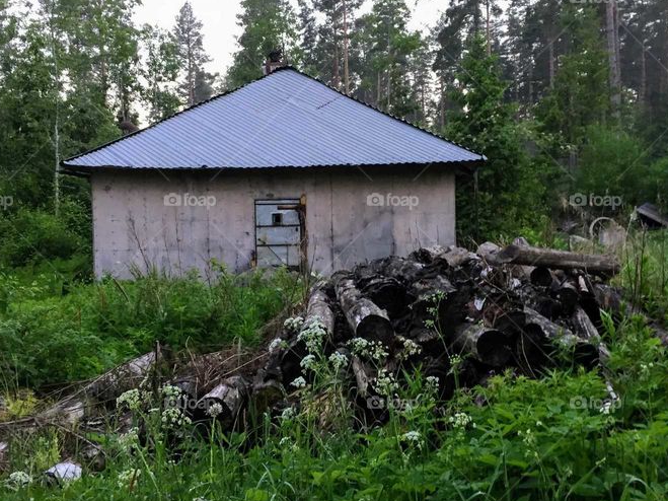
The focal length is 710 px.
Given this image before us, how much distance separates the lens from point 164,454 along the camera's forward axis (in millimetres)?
3483

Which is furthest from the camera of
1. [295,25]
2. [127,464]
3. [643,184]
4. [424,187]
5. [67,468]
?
[295,25]

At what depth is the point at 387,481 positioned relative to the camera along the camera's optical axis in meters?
3.01

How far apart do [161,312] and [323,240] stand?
665cm

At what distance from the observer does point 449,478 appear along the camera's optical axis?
291cm

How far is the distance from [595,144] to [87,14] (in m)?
25.7

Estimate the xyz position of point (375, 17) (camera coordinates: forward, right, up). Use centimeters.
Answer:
(3982, 234, 1294)

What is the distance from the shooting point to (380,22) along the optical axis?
132 feet

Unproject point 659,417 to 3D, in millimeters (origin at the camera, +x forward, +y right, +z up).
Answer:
(3026, 1420, -728)

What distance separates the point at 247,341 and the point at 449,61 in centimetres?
3869

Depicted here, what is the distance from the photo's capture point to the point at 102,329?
9.22 meters

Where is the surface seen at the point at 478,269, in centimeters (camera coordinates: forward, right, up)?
(703, 145, -19)

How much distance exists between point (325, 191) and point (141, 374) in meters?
9.06

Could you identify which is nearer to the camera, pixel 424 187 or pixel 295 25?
pixel 424 187

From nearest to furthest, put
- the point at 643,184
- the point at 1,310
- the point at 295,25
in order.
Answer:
the point at 1,310 → the point at 643,184 → the point at 295,25

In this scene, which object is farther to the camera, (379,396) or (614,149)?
(614,149)

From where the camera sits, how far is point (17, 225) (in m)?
22.7

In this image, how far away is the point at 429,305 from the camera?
6062 mm

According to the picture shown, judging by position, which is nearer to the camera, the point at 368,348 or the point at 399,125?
the point at 368,348

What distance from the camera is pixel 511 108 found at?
21.0 metres

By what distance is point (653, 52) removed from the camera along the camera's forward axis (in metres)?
49.6

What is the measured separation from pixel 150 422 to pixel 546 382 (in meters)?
2.07

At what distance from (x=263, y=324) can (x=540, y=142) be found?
2070cm
